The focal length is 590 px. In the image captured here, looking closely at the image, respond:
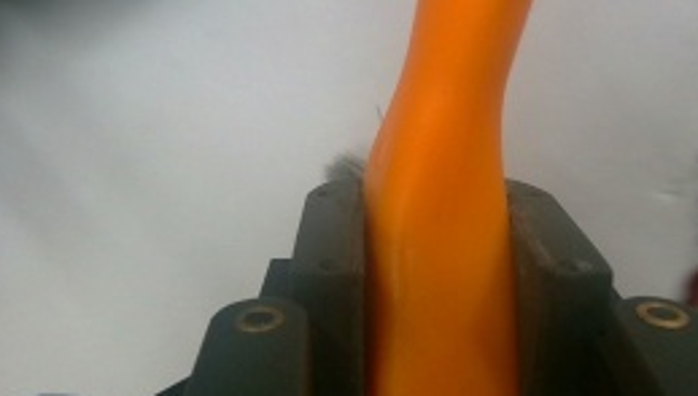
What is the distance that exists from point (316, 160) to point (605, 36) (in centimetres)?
7.8

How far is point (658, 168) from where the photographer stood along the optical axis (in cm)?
12.6

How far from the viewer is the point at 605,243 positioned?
0.126 meters

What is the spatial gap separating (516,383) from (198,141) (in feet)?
0.424

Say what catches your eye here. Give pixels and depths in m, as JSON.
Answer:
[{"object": "orange handle", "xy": [459, 114], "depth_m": 0.075}]

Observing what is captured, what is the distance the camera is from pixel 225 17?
7.31 inches

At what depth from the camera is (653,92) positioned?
13.0 centimetres

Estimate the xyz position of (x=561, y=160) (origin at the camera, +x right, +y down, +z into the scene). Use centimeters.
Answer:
(5.0, -0.9, 13.4)

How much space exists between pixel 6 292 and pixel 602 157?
18.7cm

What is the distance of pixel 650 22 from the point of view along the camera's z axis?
13.4cm

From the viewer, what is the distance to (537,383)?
74 mm

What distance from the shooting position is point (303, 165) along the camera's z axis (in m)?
0.162

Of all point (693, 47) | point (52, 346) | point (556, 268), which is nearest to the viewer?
point (556, 268)

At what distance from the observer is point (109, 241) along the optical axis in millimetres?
184

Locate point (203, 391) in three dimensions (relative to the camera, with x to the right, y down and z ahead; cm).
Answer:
(-1.5, 2.0, 5.9)

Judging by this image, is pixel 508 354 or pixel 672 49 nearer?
pixel 508 354

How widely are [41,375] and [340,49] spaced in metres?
0.135

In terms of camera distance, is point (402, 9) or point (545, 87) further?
point (402, 9)
